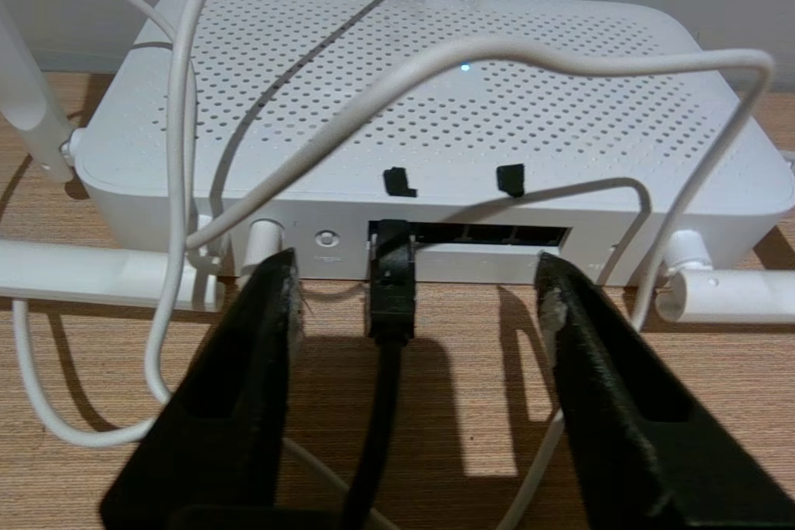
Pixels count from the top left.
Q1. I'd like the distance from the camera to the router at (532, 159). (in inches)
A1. roughly 6.1in

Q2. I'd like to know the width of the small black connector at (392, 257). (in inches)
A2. roughly 0.5in

